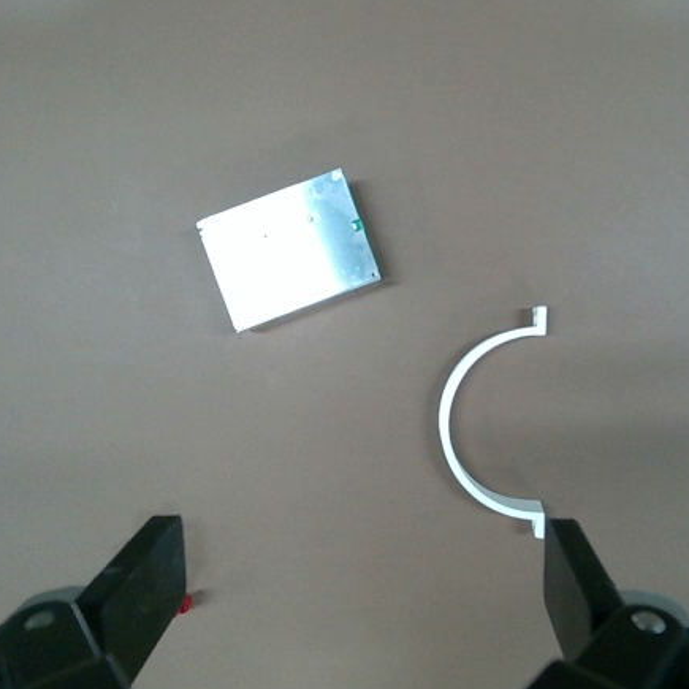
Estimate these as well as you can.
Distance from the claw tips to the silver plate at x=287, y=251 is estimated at 377 millimetres.
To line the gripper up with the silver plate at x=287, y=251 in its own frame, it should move 86 millimetres to the left and 89 millimetres up.
